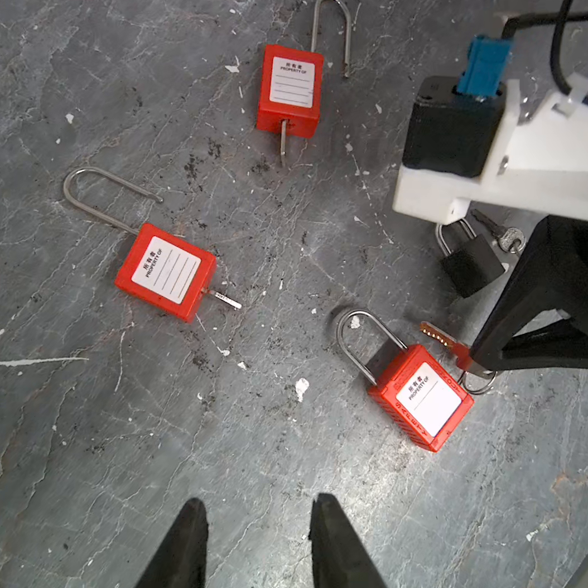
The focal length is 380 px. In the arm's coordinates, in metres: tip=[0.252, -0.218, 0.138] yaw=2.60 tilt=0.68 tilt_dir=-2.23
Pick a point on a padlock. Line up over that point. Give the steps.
Padlock: pixel (419, 398)
Going straight down, the gripper lands at: (236, 450)
Gap right in the picture ~ 0.104 m
Gap up in the picture ~ 0.027 m
Picture right, in the arm's axes = (cos(yaw), sin(yaw)) = (cos(2.60), sin(2.60)) = (-0.857, 0.516)
Picture up, in the arm's axes = (-sin(yaw), cos(yaw)) = (-0.516, -0.857)
Move = gap right * picture right + gap up * picture up = 0.104 * (-0.857, 0.516) + 0.027 * (-0.516, -0.857) = (-0.103, 0.031) m
New position = tip + move = (0.252, -0.218) + (-0.103, 0.031) = (0.149, -0.187) m
Distance to move = sqrt((-0.103)**2 + 0.031**2) = 0.108 m
Already lined up (within 0.02 m)? 0.108 >= 0.02, so no
